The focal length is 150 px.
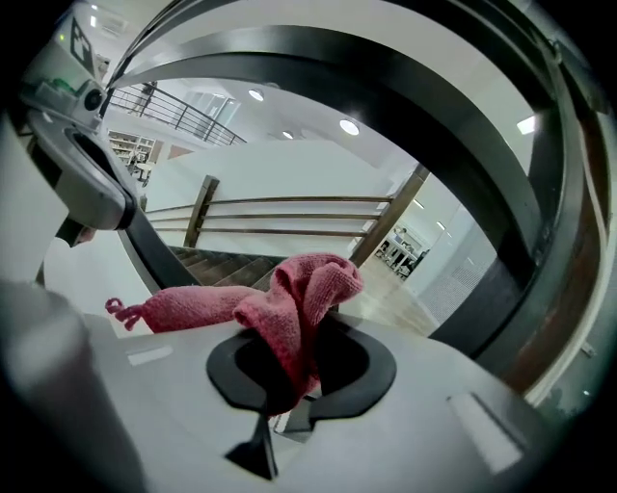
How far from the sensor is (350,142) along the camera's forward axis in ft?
15.083

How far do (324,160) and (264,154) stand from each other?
649 millimetres

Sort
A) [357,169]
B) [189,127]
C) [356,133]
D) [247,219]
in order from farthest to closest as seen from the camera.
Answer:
[189,127] → [356,133] → [247,219] → [357,169]

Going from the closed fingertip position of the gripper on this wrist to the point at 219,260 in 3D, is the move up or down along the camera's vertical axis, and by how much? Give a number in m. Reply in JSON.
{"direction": "down", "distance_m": 0.162}

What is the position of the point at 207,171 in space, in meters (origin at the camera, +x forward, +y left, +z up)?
(1.578, 1.286, 0.876)

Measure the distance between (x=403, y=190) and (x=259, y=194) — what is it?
1382 mm

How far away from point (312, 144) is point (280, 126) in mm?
5965

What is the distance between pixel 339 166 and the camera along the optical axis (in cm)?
127.0

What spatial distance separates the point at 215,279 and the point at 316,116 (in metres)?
5.759

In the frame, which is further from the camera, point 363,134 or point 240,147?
point 363,134

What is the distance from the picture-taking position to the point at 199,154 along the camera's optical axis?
158.2cm

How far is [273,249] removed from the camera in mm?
1496

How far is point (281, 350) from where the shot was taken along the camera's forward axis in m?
0.071

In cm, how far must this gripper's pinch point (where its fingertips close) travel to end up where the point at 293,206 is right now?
135.4

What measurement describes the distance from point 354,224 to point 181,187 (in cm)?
243.1

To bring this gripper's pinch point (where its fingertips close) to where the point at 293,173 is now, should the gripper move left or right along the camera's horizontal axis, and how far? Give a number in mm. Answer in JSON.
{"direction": "left", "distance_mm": 125}

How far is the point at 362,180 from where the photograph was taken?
1245 mm

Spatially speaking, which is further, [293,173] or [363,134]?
[363,134]

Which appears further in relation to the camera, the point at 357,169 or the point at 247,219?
the point at 247,219

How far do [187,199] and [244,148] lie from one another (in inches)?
44.47

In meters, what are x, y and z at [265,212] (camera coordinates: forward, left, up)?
(1.471, 0.430, 0.281)

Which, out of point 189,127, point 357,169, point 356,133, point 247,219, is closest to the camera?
point 357,169

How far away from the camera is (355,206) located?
4.216 feet

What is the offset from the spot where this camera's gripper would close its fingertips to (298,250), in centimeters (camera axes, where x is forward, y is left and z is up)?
(133.2, 7.8, -6.2)

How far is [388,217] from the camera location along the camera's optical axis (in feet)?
3.780

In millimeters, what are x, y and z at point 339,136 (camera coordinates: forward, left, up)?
(4669, -1221, 3821)

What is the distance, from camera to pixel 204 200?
61.12 inches
